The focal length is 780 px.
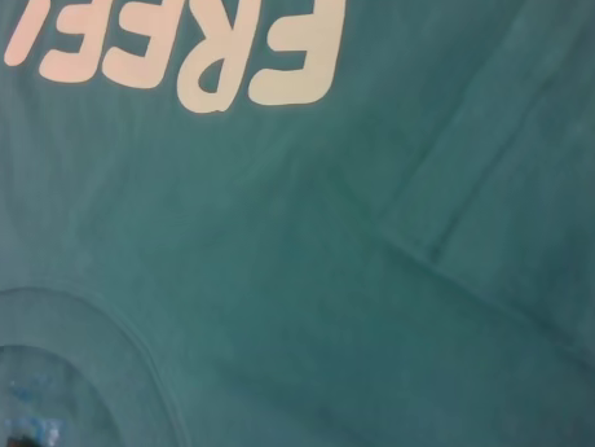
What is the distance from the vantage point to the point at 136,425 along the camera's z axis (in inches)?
11.10

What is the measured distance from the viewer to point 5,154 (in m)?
0.354

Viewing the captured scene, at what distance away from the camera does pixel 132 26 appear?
12.94 inches

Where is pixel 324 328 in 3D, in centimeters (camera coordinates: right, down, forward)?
(0.8, 3.3, 24.9)

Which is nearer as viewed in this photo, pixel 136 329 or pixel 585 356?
pixel 585 356

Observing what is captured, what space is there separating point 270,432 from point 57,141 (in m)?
0.163

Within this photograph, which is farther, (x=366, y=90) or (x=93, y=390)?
(x=93, y=390)

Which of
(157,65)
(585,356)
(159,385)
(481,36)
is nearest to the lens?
(585,356)

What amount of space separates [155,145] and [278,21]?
6.7cm

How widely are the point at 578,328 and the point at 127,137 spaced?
0.190 m

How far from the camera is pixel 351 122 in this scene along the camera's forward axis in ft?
0.852

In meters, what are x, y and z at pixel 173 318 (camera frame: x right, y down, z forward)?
(-0.044, 0.034, 0.282)

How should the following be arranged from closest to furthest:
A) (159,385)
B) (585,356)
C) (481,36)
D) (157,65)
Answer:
(585,356)
(481,36)
(159,385)
(157,65)

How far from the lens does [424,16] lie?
0.832 ft

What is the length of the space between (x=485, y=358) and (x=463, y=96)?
79 mm

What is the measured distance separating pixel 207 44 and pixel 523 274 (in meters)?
0.153

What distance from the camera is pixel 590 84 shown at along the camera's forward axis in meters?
0.217

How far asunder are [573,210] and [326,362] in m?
0.088

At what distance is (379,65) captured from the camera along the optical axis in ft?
0.849

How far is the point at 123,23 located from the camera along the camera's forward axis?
332 millimetres

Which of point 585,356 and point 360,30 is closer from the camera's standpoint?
point 585,356

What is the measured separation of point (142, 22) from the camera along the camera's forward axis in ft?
1.069

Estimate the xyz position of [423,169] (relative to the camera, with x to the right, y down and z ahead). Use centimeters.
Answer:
(3.9, -1.7, 24.1)
